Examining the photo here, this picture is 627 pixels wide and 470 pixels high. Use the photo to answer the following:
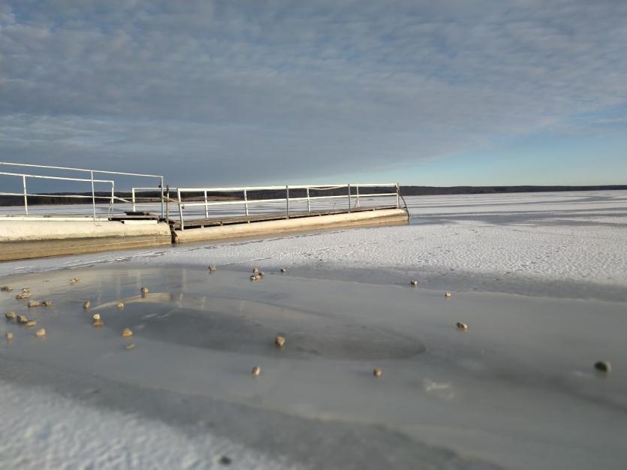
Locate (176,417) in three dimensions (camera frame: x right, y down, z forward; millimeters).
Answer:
(-726, 967, 2299)

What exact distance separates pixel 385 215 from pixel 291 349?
13414 millimetres

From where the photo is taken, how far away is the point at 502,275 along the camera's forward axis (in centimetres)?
577

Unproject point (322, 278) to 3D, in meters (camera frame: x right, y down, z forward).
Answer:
(0.12, 0.61, 5.98)

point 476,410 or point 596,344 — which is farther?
point 596,344

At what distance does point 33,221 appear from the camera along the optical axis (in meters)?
8.96

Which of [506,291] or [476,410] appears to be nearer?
[476,410]

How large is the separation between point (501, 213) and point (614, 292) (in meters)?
15.8

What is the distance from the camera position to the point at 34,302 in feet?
15.6

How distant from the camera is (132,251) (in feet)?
32.1

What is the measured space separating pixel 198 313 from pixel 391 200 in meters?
53.3

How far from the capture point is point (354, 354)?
3148 mm

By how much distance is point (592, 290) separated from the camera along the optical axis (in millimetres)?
4891

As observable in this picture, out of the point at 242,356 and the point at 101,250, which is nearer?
the point at 242,356

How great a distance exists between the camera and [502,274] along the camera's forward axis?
5863 millimetres

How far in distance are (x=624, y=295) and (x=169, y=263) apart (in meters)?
6.71

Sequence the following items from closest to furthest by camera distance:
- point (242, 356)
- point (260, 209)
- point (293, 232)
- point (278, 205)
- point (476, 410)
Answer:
point (476, 410), point (242, 356), point (293, 232), point (260, 209), point (278, 205)

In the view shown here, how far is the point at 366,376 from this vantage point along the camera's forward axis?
2.79 meters

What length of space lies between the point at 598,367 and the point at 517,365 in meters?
0.49

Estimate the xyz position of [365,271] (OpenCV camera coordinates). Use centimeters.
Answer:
(77, 54, 642)

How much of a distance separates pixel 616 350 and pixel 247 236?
10.0m

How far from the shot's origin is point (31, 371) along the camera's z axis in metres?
2.95

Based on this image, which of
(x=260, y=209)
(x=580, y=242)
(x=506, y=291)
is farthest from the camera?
(x=260, y=209)
